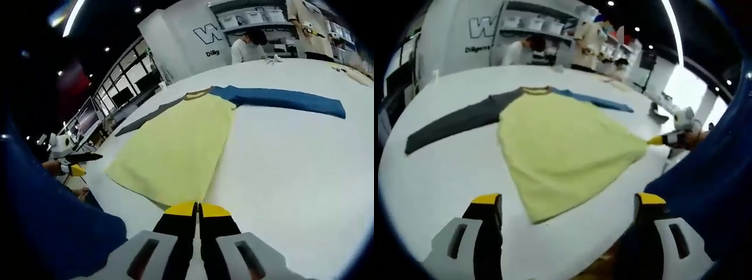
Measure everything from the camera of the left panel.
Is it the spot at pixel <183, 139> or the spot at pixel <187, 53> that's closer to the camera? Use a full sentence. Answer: Of the spot at pixel <183, 139> and the spot at pixel <187, 53>, the one in front from the camera's view is the spot at pixel <183, 139>.
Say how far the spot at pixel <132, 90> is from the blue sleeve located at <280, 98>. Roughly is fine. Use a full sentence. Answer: The straight-line distance between the spot at pixel <132, 90> and the blue sleeve located at <280, 98> is 195 in.
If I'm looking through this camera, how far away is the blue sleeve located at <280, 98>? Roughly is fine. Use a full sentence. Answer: The scene depth at the blue sleeve located at <280, 98> is 9 in.
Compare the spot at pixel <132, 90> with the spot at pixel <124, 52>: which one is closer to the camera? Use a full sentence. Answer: In the comparison between the spot at pixel <132, 90> and the spot at pixel <124, 52>, the closer to the camera is the spot at pixel <124, 52>.
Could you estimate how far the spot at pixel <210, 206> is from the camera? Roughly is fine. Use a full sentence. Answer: Measured from the camera, the spot at pixel <210, 206> is 4 in away.
